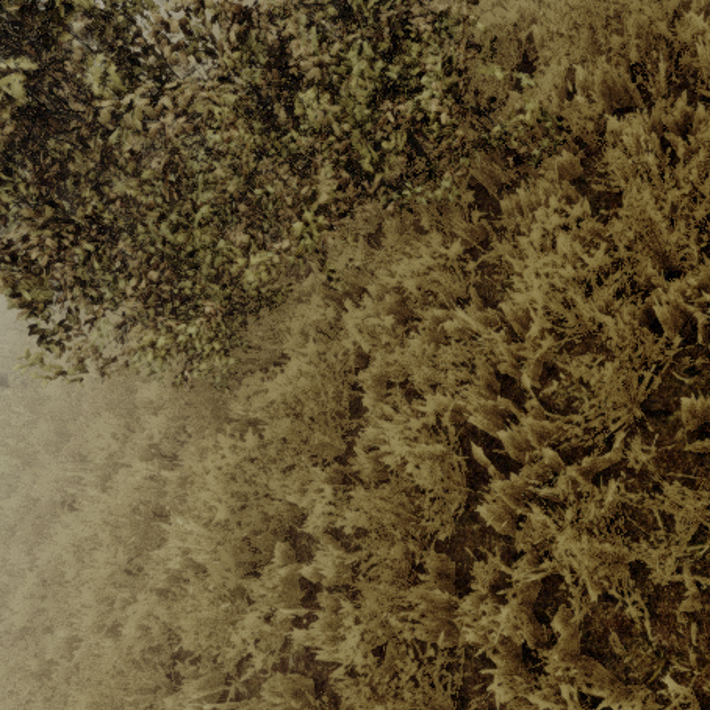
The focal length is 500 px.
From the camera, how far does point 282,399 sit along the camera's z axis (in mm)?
4482

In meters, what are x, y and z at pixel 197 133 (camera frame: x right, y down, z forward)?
(-0.95, -1.37, 3.02)

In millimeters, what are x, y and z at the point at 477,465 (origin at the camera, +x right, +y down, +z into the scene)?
(822, 710, 3331)

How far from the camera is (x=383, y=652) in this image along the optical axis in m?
3.34

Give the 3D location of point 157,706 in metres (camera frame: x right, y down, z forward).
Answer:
(-1.51, 2.70, 4.33)

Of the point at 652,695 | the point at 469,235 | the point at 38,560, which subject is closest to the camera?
the point at 652,695

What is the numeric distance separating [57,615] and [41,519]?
1639mm

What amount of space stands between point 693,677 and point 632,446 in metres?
0.98

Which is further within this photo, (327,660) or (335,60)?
(327,660)

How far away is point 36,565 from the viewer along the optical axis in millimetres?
6778

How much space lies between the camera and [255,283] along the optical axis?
368 centimetres

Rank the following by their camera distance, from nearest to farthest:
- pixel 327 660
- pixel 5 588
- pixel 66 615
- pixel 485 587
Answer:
1. pixel 485 587
2. pixel 327 660
3. pixel 66 615
4. pixel 5 588

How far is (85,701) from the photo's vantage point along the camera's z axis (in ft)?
13.1

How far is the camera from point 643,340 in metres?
2.71

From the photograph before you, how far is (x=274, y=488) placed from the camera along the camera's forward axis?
4.09 m

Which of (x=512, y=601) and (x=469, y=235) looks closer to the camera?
(x=512, y=601)

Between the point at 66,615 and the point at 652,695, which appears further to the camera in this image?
the point at 66,615

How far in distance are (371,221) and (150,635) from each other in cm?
403

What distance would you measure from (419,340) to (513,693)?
2164 millimetres

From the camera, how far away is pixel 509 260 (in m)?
3.35

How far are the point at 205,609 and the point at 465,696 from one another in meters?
2.05

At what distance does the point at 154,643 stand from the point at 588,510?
3694 millimetres

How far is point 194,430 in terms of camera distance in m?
5.63
